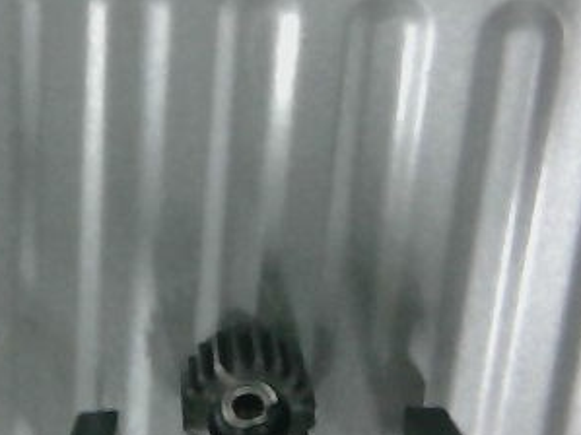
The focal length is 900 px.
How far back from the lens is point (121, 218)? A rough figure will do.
I'd estimate 6 in.
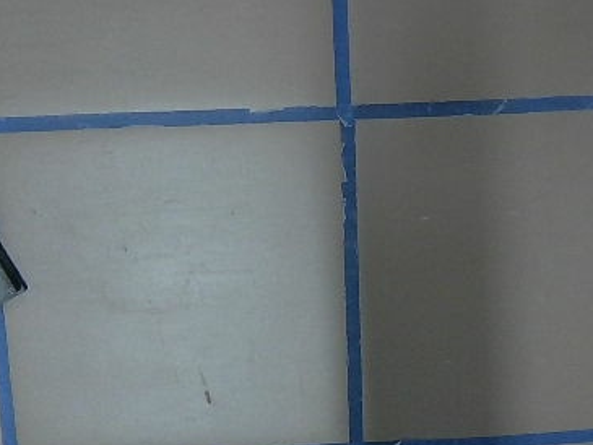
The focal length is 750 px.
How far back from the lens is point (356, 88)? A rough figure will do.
I'd estimate 19 in.
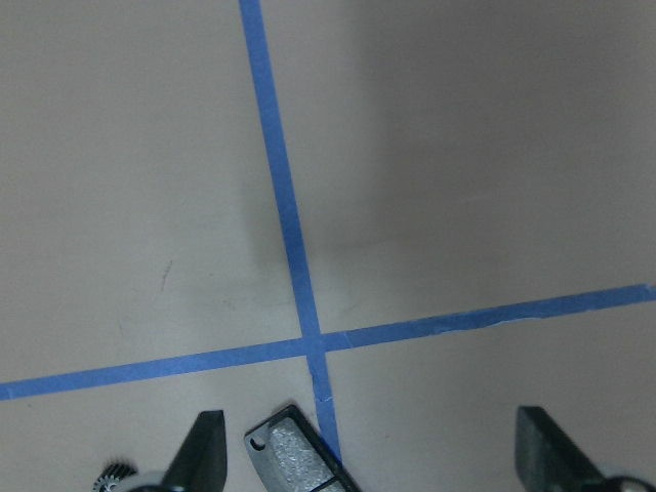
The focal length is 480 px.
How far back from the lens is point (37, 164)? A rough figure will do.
I'd estimate 10 in.
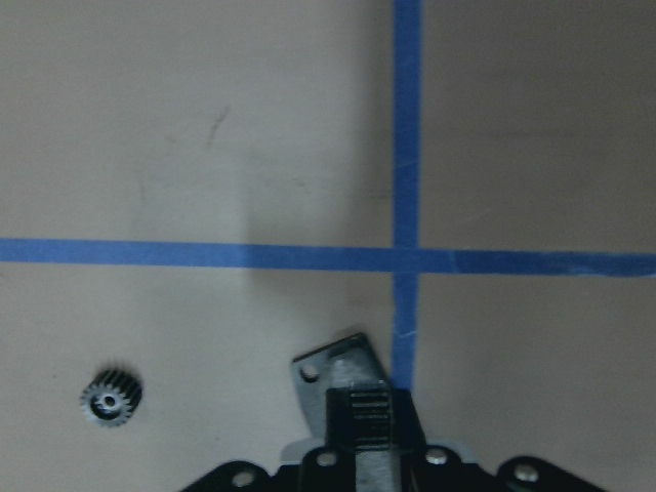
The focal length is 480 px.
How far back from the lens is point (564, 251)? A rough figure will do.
I'd estimate 7 in.
